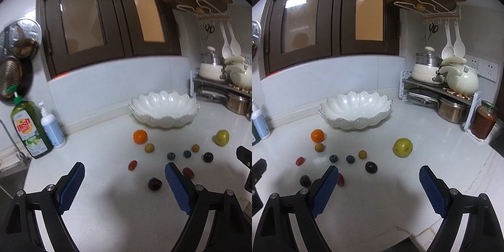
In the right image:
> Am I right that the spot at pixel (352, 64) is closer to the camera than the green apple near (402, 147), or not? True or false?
false
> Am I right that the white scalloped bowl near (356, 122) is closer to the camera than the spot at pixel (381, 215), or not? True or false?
false
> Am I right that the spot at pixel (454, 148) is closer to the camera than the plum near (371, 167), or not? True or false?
false
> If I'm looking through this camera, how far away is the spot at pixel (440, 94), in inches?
about 18.6 in
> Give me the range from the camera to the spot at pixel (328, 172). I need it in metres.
about 0.088 m
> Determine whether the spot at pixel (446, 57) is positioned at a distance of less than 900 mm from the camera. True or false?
true
